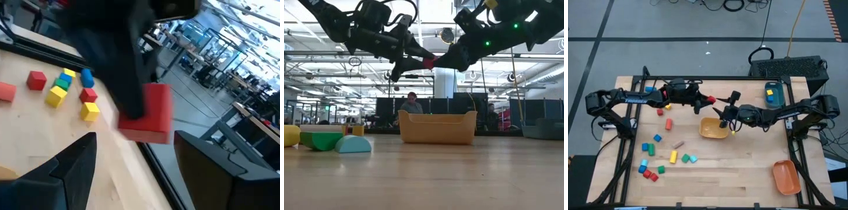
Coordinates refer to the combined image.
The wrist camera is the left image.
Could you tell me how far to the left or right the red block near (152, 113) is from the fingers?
right by 1cm
